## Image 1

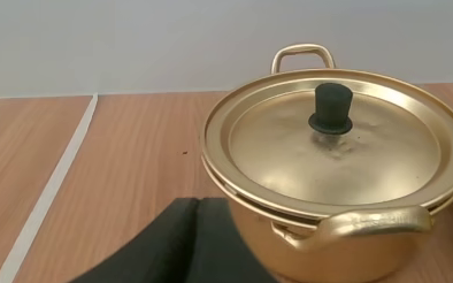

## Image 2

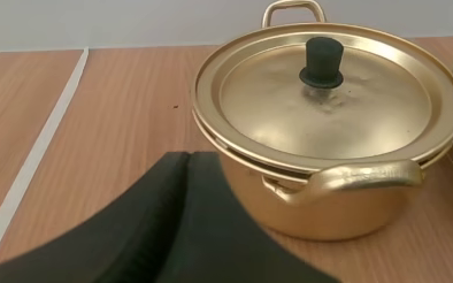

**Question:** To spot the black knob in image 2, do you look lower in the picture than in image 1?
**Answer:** no

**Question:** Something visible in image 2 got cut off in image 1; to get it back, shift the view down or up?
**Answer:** down

